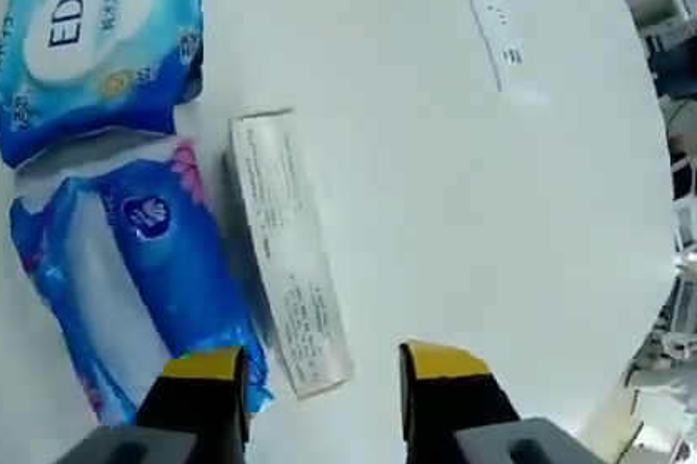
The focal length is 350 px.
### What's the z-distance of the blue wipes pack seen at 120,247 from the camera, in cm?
around 11.1 centimetres

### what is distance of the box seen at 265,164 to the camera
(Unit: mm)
around 130 millimetres

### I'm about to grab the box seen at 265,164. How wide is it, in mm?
around 26 millimetres

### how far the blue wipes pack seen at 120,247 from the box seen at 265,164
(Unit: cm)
around 6.3 centimetres

